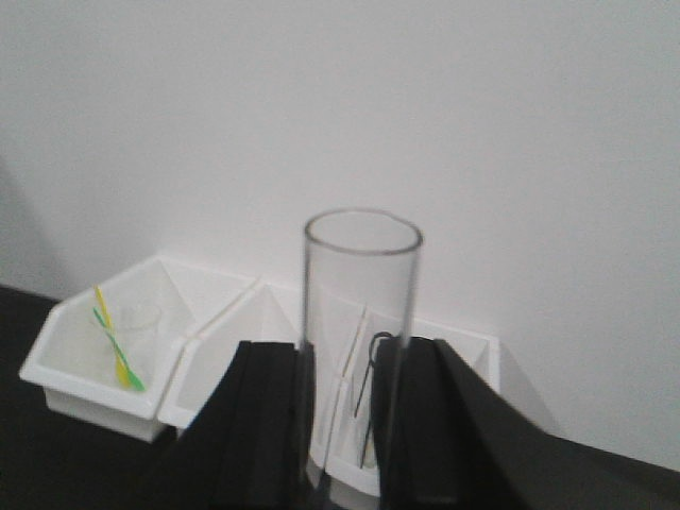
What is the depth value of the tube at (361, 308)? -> About 4.3 inches
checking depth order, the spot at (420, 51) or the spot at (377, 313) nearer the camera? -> The spot at (377, 313)
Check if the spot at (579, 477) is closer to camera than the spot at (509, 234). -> Yes
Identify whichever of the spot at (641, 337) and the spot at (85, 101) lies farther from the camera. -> The spot at (85, 101)
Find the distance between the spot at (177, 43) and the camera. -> About 25.2 inches
